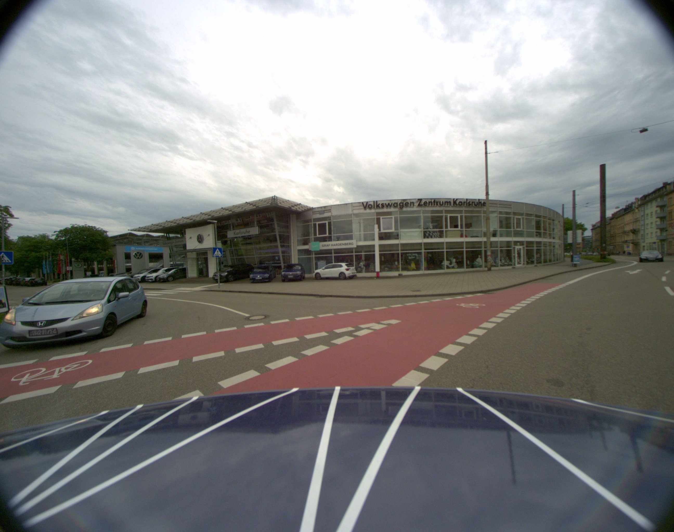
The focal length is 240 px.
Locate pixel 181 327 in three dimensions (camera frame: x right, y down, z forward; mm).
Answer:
(-4685, 1766, 7072)

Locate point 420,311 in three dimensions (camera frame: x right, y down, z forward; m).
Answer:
(2.73, 1.43, 7.89)

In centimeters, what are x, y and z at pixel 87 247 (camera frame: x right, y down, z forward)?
(-4717, -403, 4447)

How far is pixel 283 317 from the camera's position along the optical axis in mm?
7836

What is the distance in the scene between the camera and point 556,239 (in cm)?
3180

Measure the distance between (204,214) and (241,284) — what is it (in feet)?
32.1

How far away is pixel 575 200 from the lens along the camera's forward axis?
947 inches

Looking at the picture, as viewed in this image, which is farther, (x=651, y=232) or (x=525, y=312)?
(x=651, y=232)

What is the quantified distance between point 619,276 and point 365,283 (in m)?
16.0

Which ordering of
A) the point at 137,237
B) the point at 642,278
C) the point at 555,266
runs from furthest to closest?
the point at 137,237, the point at 555,266, the point at 642,278

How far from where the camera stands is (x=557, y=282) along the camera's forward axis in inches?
551

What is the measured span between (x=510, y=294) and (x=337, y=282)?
1160 centimetres

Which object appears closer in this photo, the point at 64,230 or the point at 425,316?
the point at 425,316

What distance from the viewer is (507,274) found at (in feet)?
61.7

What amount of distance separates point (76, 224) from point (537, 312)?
6757 cm

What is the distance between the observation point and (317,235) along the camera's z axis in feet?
80.4

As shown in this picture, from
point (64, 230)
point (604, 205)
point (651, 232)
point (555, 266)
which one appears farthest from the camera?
point (651, 232)

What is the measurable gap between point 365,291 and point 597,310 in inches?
350

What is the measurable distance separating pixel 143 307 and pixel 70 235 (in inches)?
2146

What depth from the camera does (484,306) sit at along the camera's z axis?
8321mm

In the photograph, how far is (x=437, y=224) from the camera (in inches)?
923

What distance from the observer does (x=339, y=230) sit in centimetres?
2851

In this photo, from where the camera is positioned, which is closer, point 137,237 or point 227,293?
point 227,293
